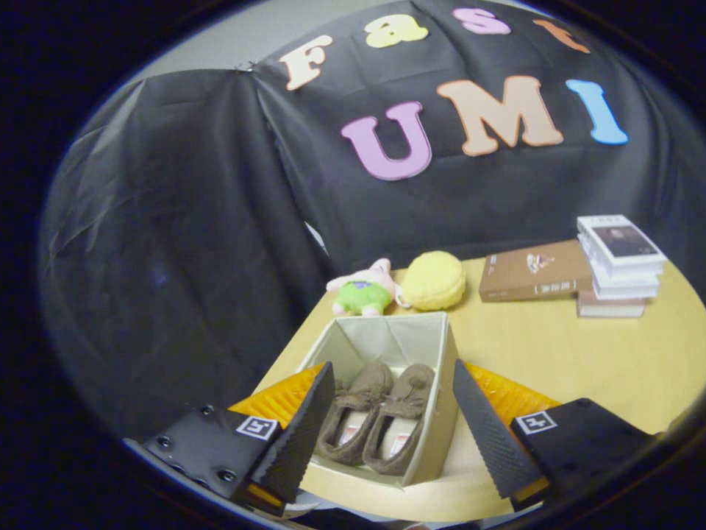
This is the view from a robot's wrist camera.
For this image, is point <376, 258> less than 60 cm away from the camera? Answer: no
For this image, is the open storage box at <446, 383> less than 40 cm away from the camera? Answer: yes
For this image, is point <248, 296> less than 30 cm away from the camera? Answer: no
For this image, is point <312, 182> less than 200 cm away from the camera? Answer: yes
For this image, is point <405, 400> less than 20 cm away from the camera? Answer: no
For this image, is point <304, 236> less than 200 cm away from the camera? Answer: yes
What is the distance between the camera and point <357, 265>? Answer: 114.1 cm
